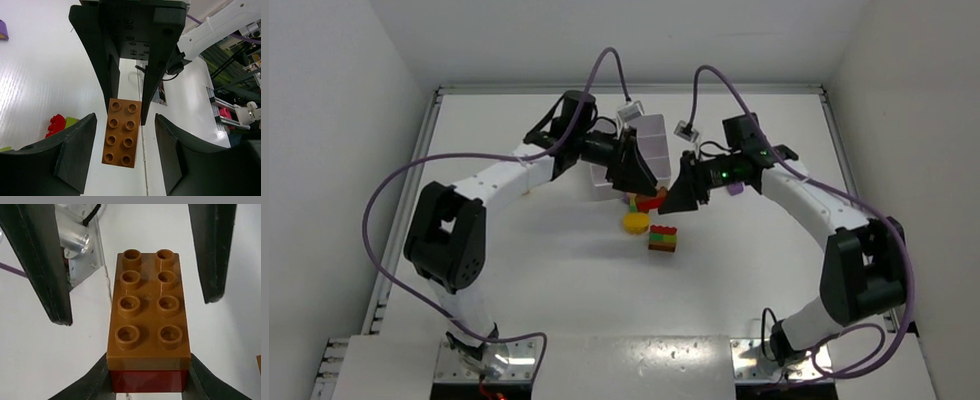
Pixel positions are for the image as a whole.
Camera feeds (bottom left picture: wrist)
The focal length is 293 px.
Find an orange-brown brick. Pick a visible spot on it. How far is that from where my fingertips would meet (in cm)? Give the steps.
Where the fingertips would meet: pixel (148, 360), depth ≈ 14.9 cm
Orange-brown brick: pixel (149, 311), depth ≈ 12.2 cm
Ahead = object depth - fingertip depth = 12.2 - 14.9 = -2.7 cm
Right of the fingertips ≈ 0.1 cm
Down from the fingertips ≈ -2.4 cm
Total distance = √(ahead² + right² + down²) = √((-2.7)² + 0.1² + (-2.4)²) = 3.6 cm
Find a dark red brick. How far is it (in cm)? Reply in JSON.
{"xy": [149, 381], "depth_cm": 12.3}
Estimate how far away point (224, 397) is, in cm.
8.8
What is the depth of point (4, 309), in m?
0.735
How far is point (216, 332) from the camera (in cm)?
34.1
